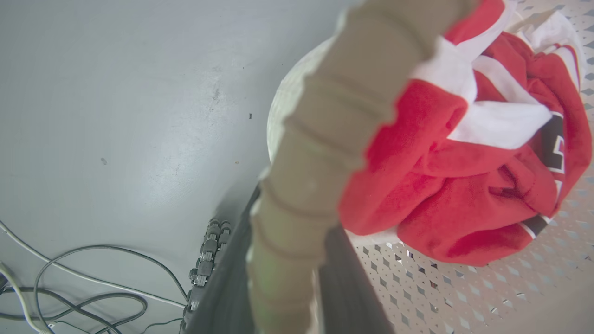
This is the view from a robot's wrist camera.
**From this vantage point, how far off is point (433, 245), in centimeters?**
18.1cm

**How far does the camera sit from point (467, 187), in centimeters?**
15.3cm

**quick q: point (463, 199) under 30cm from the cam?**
yep

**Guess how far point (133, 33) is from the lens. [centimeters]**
36.1cm

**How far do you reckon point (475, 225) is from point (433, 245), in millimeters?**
35mm

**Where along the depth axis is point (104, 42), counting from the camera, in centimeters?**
35.9cm

